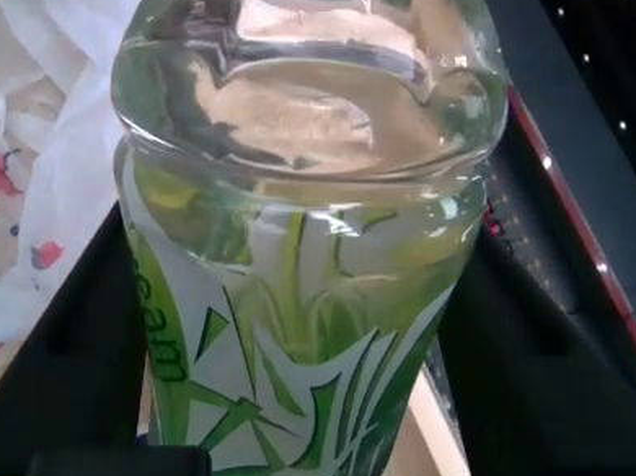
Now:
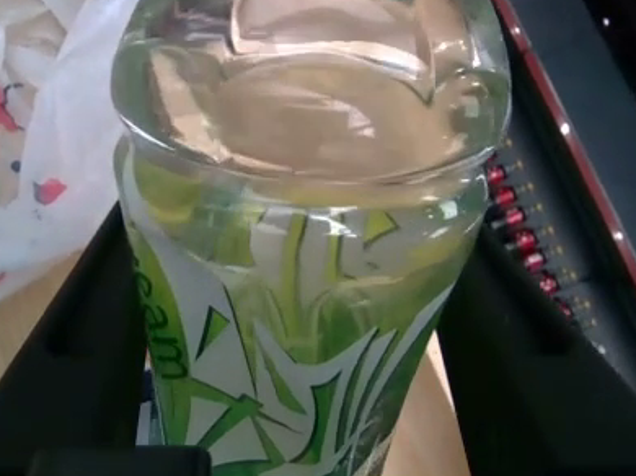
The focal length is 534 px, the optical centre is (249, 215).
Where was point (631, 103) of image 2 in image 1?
[610, 137]
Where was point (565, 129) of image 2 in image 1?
[547, 163]
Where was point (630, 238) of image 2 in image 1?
[614, 270]
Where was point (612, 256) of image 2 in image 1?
[597, 289]
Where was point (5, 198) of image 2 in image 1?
[5, 263]
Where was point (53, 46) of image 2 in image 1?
[51, 109]
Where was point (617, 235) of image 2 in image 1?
[601, 267]
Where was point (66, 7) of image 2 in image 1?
[64, 75]
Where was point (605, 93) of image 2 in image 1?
[586, 128]
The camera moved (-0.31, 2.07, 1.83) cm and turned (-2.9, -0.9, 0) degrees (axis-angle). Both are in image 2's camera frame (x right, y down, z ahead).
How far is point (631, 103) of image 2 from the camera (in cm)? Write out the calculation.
Match in image 1: (610, 137)
Lens distortion: small
Corrected for the turn = (610, 137) rotated by (2.9, 0.9, 0) degrees = (626, 108)
Parallax in x = 626 − 631 = -5 px, too small to triangulate
Depth by eye ≈ 204.4 cm
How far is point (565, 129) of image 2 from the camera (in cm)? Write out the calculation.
Match in image 1: (547, 163)
Lens distortion: small
Corrected for the turn = (547, 163) rotated by (2.9, 0.9, 0) degrees = (560, 135)
Parallax in y = 135 − 129 = 6 px, too small to triangulate
Depth by eye ≈ 205.9 cm
